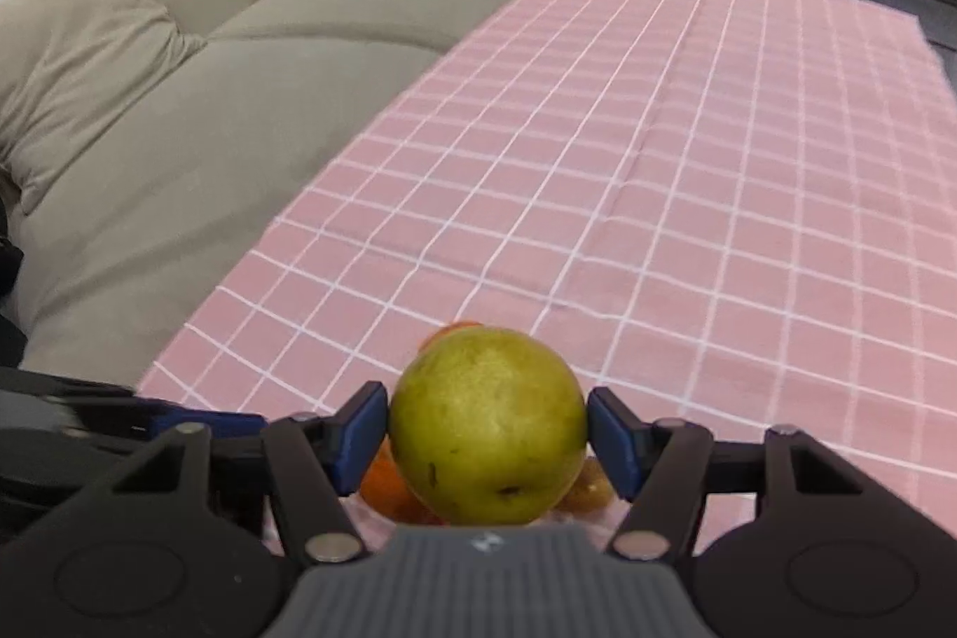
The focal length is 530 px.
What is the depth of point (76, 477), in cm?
9.8
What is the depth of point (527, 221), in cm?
35.5
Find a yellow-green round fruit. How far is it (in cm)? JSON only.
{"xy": [489, 424], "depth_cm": 11.6}
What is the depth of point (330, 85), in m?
0.576
